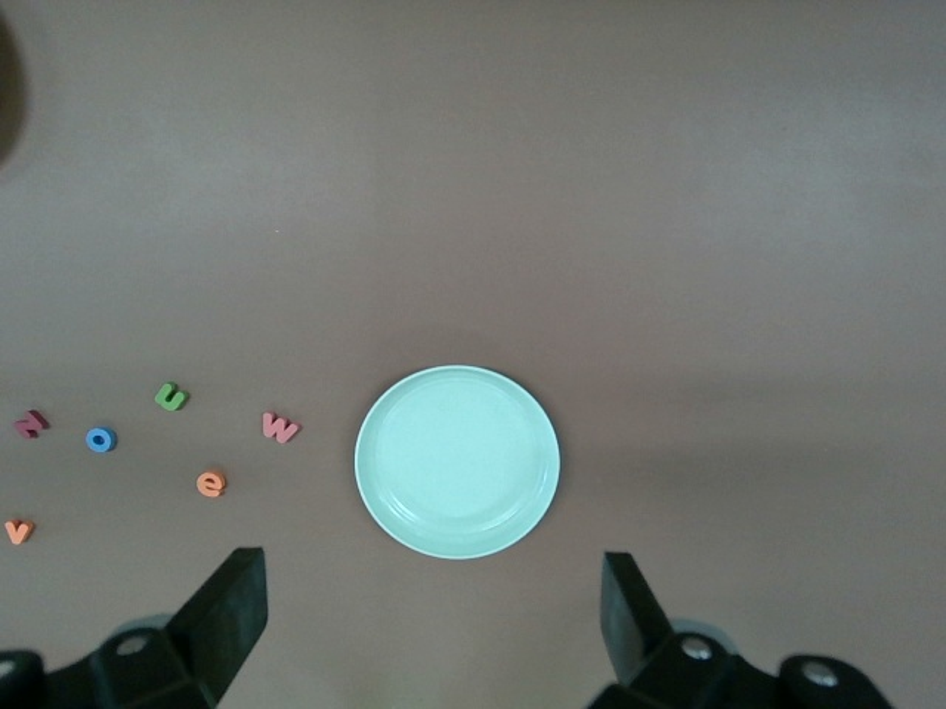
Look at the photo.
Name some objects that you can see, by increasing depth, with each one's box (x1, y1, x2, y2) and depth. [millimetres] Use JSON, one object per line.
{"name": "pink letter w", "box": [263, 412, 300, 443], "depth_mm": 571}
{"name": "blue letter o", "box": [86, 427, 117, 453], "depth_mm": 572}
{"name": "turquoise plate", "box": [355, 365, 560, 558], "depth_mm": 575}

